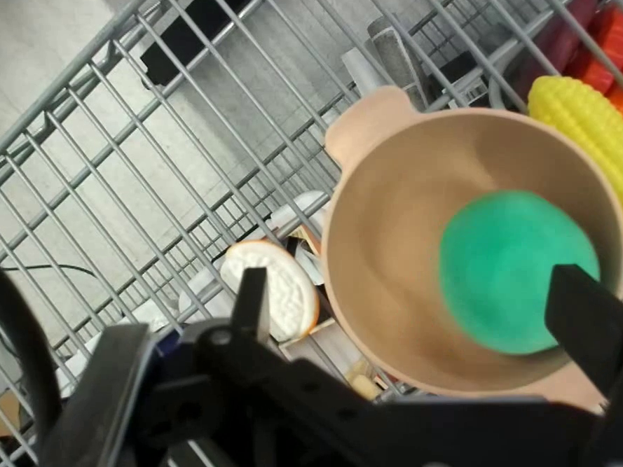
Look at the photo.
camera proximity point (90, 52) vs the yellow toy near (610, 159) ... yellow toy near (610, 159)
straight-line distance the yellow toy near (610, 159) to point (540, 211) (millimetres) ... 42
point (358, 262) camera distance (millimetres) ... 247
Distance (point (129, 363), point (222, 133)) (millimetres) ... 950
point (321, 79) depth (millimetres) ... 963
